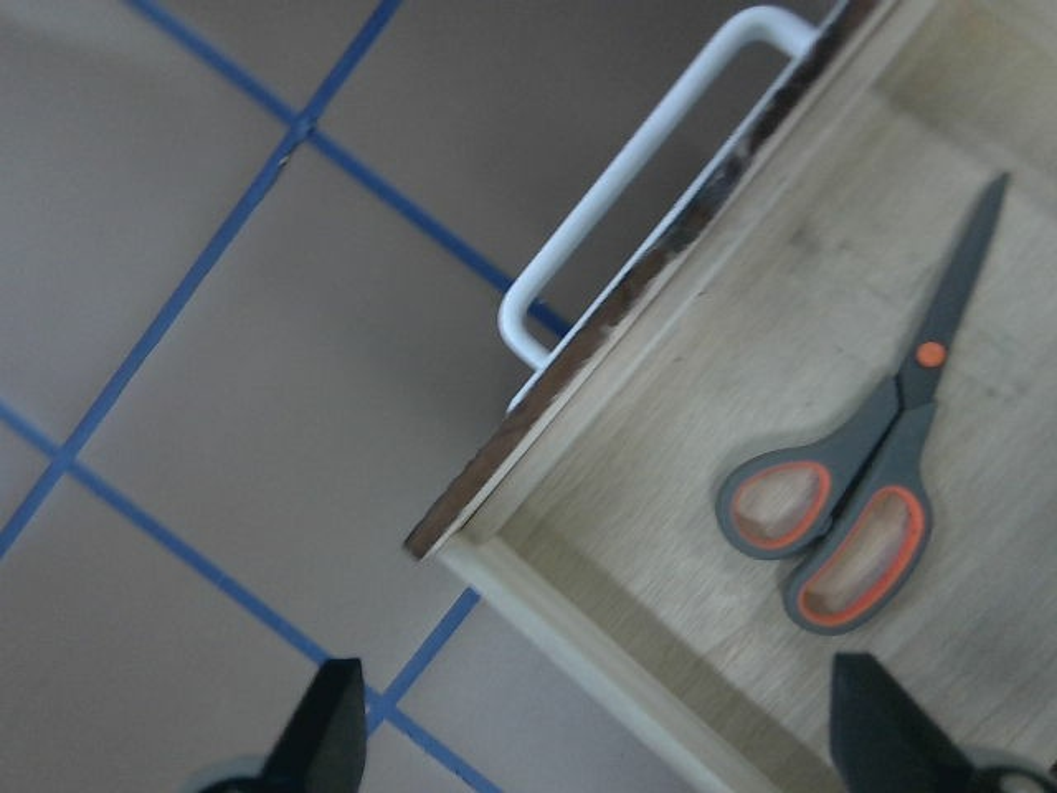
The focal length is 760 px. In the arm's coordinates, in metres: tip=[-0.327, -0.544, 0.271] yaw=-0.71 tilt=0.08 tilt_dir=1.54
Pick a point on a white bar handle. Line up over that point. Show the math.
White bar handle: pixel (702, 73)
Spot straight below the gripper: (581, 514)
Error right in the picture ≈ 0.048 m
Error up in the picture ≈ 0.176 m
Picture right, in the arm's axes = (cos(yaw), sin(yaw)) = (cos(-0.71), sin(-0.71)) = (0.758, -0.652)
Picture up, in the arm's axes = (-sin(yaw), cos(yaw)) = (0.652, 0.758)
Move = error right × picture right + error up × picture up = 0.048 × (0.758, -0.652) + 0.176 × (0.652, 0.758) = (0.151, 0.102) m
Target = tip + move = (-0.327, -0.544) + (0.151, 0.102) = (-0.176, -0.442) m
Distance to move = √(0.151² + 0.102²) = 0.182 m
Lined up already (within 0.02 m)? 0.182 ≥ 0.02, so no
